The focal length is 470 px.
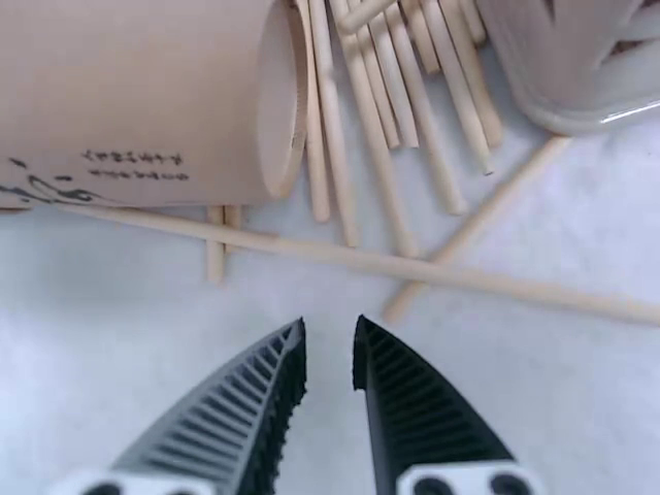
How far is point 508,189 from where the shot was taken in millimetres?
167

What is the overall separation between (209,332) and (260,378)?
7.5cm

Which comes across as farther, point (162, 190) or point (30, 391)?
point (30, 391)

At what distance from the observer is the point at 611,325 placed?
0.528ft

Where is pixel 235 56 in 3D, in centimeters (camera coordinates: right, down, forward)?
(-1.8, -4.0, 10.1)

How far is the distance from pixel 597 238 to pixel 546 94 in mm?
53

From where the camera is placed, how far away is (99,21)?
9.8 cm

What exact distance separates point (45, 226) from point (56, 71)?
0.358 feet

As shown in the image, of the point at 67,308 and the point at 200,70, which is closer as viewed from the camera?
the point at 200,70

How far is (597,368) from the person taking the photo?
0.527 feet

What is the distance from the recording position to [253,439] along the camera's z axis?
0.091 m

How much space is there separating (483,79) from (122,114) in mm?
125

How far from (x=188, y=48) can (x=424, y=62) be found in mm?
103

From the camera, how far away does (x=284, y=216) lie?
0.181 m

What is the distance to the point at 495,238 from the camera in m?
0.168

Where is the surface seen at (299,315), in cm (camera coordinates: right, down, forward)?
(-0.8, 2.7, 17.6)

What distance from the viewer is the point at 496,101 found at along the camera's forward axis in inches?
6.80

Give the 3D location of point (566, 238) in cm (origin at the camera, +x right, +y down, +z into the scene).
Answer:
(8.6, -0.1, 16.5)

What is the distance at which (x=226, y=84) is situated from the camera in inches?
4.04

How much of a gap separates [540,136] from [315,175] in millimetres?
83
